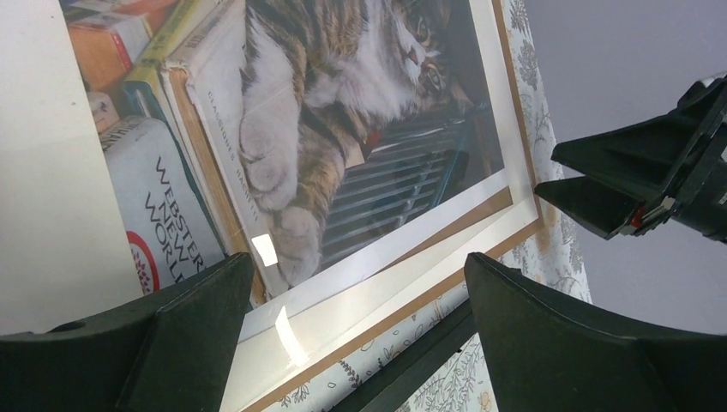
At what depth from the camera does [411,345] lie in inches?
8.75

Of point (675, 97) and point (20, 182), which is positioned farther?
point (675, 97)

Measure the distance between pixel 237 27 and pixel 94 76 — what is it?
0.064 m

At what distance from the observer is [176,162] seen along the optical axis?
0.138 m

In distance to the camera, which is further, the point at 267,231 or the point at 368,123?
the point at 368,123

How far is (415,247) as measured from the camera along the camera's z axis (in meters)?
0.234

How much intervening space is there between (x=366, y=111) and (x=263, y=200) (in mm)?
88

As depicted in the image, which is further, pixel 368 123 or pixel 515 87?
pixel 515 87

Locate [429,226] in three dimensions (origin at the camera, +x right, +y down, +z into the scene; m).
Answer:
(0.043, 0.011, 0.246)

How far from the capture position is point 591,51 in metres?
0.453

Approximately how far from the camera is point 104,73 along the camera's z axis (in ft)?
0.411

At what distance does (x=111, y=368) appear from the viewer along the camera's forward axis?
6.6 cm

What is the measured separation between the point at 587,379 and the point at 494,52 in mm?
344

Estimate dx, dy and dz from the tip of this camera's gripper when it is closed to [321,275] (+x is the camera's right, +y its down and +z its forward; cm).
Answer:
(-1.9, 1.3, 3.0)

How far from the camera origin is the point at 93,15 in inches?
4.93

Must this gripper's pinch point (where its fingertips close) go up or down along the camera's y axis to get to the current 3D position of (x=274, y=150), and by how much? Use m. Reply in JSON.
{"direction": "up", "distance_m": 0.046}

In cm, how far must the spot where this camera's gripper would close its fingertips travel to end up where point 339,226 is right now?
4.5

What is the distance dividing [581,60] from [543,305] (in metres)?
0.488

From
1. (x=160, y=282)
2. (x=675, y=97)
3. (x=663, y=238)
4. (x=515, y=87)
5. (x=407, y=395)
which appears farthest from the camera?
(x=663, y=238)

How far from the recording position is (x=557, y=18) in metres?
0.466

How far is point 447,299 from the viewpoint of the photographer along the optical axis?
0.254 m

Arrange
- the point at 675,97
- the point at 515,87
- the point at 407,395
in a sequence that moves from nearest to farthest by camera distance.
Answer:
the point at 407,395 < the point at 515,87 < the point at 675,97

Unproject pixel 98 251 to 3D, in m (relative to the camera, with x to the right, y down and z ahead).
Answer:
(-0.087, 0.014, 0.119)

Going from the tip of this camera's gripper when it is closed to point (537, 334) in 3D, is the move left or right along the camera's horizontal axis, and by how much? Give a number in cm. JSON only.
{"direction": "right", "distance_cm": 4.4}

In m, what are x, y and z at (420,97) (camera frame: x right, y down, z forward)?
(0.039, -0.078, 0.256)

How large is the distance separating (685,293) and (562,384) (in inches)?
21.20
